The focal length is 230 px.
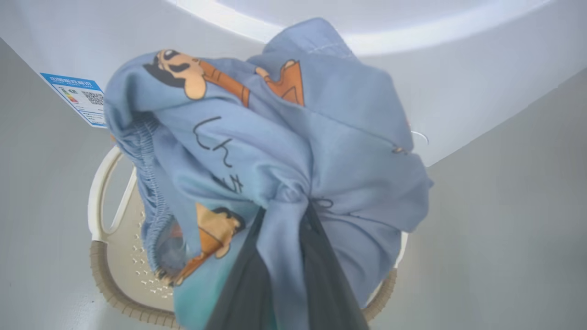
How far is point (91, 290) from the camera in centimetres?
26.6

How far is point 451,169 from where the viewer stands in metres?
0.406

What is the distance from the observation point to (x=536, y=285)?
1.077ft

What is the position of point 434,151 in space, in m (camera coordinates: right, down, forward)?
(0.232, -0.014, 0.362)

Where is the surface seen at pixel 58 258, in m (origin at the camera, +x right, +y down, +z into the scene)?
(-0.307, 0.129, 0.274)

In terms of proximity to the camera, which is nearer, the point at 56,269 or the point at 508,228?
the point at 56,269

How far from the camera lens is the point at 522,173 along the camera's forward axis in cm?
42.4

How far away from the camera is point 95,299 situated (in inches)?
10.32

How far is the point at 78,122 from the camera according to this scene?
358 millimetres

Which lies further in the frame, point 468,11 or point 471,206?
point 471,206

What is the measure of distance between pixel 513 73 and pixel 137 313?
40.1cm

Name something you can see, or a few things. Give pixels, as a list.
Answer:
- clothes (257, 137)

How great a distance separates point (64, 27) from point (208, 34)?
0.133 metres

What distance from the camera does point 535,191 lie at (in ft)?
1.346

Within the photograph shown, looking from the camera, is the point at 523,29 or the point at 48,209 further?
the point at 48,209

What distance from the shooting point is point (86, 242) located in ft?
0.944

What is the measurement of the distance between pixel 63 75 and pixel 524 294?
2.287 ft

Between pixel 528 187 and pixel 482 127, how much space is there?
0.814 ft
